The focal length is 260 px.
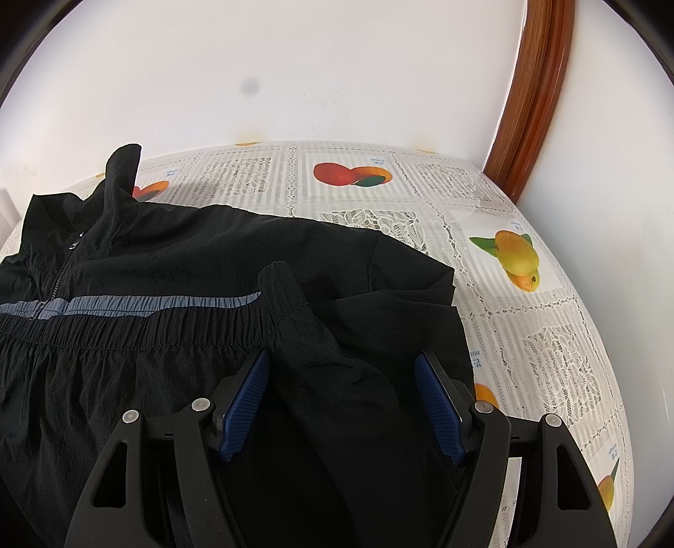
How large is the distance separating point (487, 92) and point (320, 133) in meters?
0.251

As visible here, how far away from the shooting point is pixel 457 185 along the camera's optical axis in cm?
25.9

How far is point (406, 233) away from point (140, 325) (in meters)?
0.192

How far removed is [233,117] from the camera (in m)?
0.255

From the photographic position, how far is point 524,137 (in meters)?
0.263

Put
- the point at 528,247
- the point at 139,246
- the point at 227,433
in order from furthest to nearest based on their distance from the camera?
the point at 528,247
the point at 139,246
the point at 227,433

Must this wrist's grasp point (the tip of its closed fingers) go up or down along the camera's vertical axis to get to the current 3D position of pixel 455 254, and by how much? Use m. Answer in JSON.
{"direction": "up", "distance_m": 0.059}

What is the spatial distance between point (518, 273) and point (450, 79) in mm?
269

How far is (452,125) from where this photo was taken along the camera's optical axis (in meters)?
0.294

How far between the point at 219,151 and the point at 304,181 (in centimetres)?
14.3

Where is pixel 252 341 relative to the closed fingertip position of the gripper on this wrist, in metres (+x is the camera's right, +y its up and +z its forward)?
(-0.043, 0.009, -0.011)

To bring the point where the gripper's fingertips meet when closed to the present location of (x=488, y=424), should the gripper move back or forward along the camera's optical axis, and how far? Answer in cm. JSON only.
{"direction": "back", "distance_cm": 7.0}

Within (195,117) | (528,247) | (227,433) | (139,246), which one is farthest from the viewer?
(195,117)

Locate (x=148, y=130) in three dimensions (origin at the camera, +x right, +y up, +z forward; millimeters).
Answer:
(-252, 203, 230)

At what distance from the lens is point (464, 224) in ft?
0.688

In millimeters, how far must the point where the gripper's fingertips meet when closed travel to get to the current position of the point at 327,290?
35

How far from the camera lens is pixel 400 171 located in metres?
0.261

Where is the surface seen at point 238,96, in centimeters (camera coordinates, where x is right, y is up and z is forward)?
(-12.0, 22.5, 23.6)

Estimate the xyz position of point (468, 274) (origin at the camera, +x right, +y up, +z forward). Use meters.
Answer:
(0.094, 0.007, 0.173)

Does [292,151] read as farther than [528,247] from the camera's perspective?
Yes

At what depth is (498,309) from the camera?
15.6 cm

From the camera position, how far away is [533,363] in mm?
131

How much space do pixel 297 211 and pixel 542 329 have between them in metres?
0.210

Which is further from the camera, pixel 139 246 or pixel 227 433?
pixel 139 246

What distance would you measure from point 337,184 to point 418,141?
0.574ft

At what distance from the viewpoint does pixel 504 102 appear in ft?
0.840

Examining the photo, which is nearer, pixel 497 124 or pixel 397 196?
pixel 397 196
